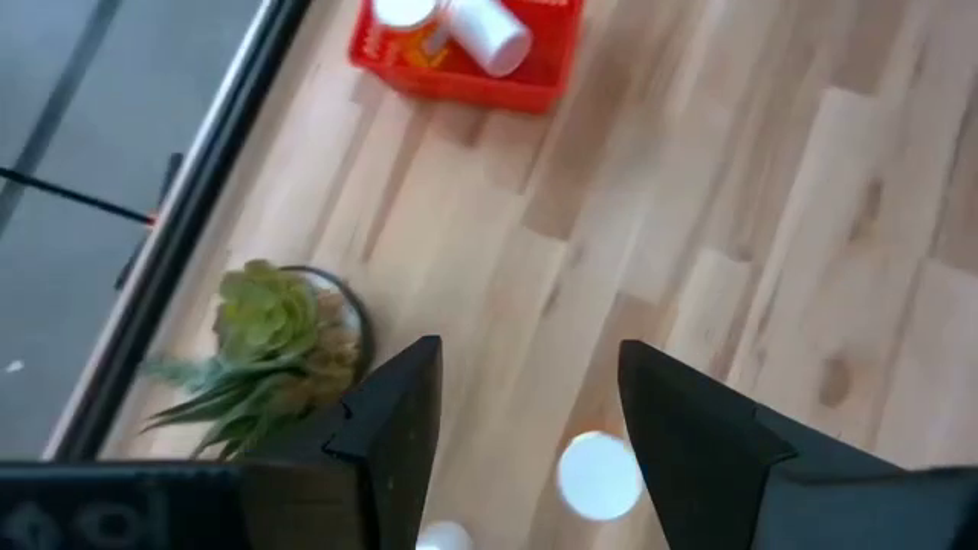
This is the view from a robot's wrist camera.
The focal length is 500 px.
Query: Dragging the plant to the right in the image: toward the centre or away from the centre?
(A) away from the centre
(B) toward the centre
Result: (B) toward the centre
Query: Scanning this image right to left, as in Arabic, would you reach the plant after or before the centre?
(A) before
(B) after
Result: (B) after
